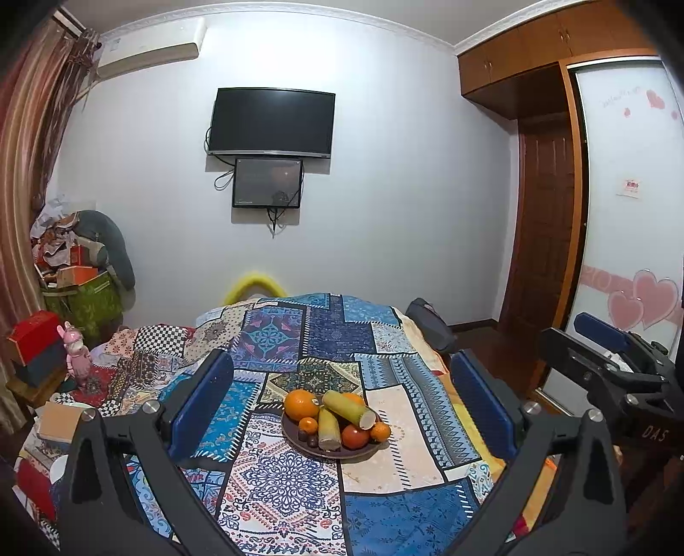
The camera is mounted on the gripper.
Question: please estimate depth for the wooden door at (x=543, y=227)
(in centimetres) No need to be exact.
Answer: 167 centimetres.

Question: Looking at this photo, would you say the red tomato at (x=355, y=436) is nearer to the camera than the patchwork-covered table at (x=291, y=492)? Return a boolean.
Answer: False

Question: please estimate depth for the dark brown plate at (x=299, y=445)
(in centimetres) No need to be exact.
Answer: 36 centimetres.

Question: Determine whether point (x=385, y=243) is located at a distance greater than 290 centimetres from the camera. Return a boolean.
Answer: False

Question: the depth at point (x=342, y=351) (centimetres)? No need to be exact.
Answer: 71 centimetres.

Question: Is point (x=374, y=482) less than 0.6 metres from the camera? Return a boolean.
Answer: True

